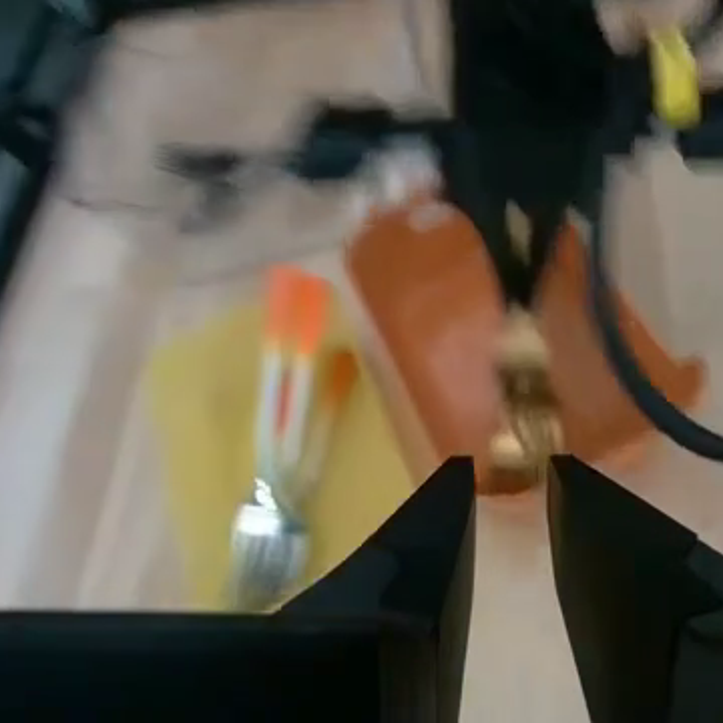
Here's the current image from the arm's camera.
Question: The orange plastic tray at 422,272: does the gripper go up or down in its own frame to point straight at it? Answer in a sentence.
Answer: The gripper should go down.

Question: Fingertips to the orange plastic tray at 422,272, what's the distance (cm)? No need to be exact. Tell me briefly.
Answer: Around 35 cm, I'd say.

